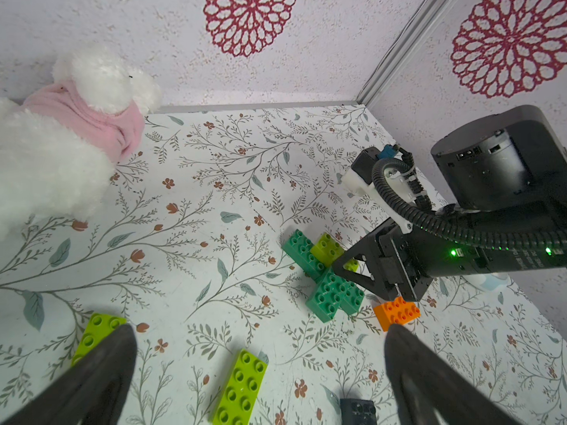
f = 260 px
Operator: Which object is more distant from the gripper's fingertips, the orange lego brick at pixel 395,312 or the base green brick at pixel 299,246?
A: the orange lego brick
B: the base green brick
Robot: A
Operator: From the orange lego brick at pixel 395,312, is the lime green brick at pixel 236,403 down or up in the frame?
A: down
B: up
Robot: A
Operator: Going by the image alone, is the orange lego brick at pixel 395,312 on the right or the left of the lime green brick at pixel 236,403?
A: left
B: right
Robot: B
